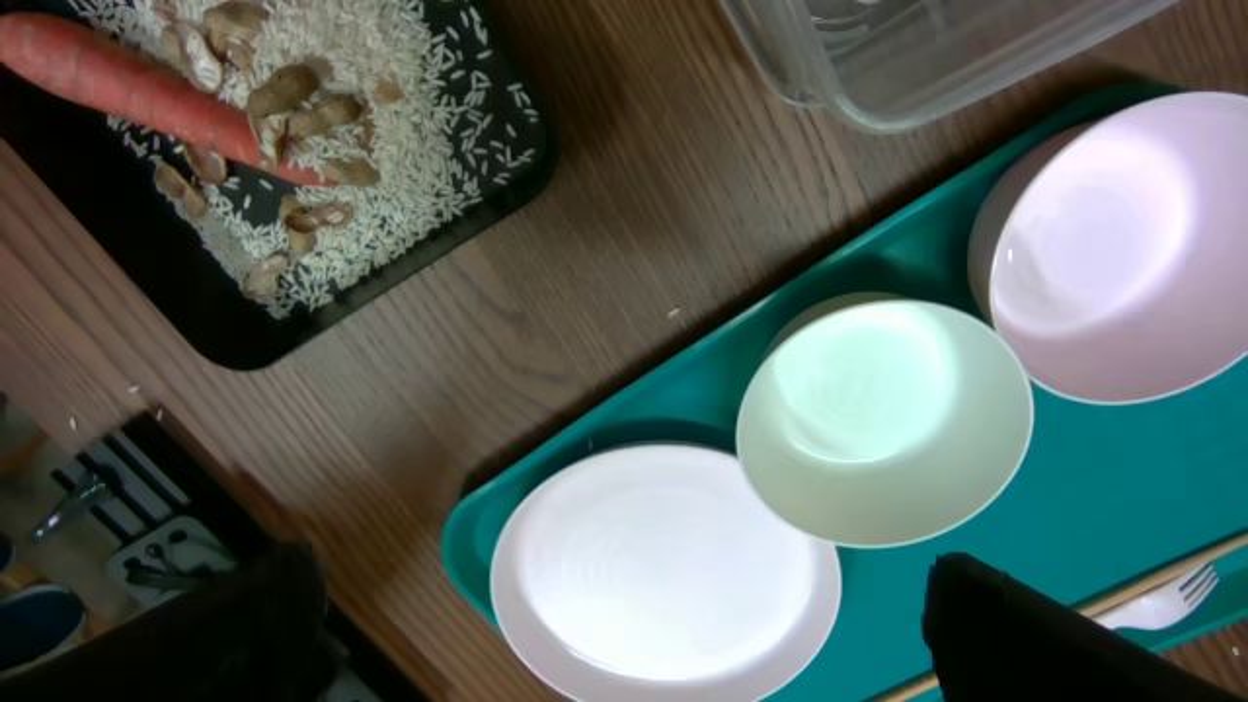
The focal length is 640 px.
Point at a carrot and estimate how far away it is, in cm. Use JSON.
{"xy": [98, 75], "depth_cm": 25.0}
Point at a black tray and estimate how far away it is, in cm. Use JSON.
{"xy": [59, 135], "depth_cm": 27.2}
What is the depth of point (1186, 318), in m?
0.265
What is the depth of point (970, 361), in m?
0.276
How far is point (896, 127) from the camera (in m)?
0.232
